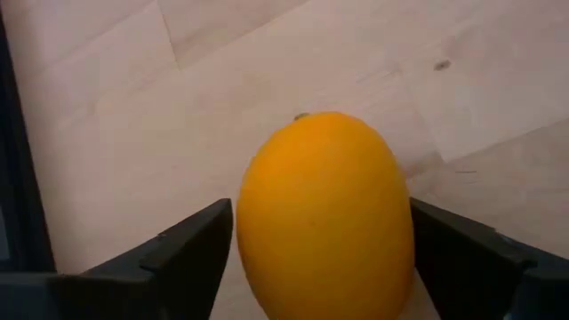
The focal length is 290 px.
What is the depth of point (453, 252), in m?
0.074
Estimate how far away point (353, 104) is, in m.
0.125
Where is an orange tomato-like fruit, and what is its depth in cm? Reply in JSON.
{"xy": [324, 225], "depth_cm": 7.5}
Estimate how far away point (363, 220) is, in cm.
7.6
